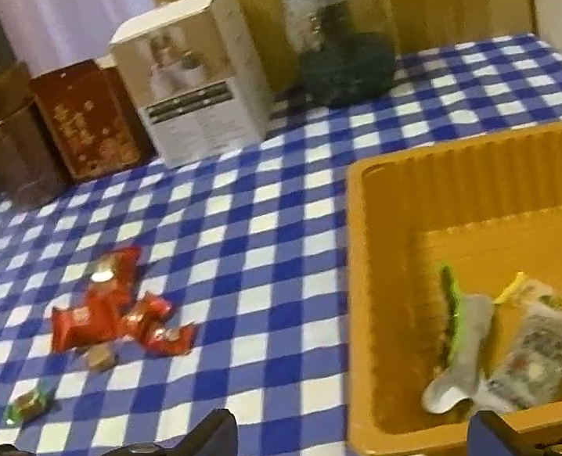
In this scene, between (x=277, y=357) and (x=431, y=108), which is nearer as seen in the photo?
(x=277, y=357)

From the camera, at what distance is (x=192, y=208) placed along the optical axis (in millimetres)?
633

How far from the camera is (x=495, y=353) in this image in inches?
13.65

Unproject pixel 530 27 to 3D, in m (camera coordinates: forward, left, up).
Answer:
(0.761, -0.351, 0.299)

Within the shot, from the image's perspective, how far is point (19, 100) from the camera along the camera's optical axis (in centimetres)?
72.6

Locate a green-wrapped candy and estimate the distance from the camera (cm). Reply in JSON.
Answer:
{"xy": [31, 403], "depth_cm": 43.5}

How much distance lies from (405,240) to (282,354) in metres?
0.138

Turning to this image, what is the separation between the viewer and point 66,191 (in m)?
0.794

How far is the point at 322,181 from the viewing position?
0.588 metres

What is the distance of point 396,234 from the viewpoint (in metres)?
0.453

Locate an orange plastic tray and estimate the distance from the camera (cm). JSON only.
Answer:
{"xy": [377, 304], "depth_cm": 34.4}

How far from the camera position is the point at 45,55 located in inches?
63.90

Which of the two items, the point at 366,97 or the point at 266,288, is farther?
the point at 366,97

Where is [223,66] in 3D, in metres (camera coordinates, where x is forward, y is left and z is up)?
(0.656, 0.068, 0.186)

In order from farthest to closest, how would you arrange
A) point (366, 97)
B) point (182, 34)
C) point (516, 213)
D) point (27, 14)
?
point (27, 14) → point (366, 97) → point (182, 34) → point (516, 213)

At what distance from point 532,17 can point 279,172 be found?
1.482ft

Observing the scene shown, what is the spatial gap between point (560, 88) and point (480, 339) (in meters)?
0.398

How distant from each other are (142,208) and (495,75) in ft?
1.488

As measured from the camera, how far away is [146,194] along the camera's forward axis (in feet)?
2.305
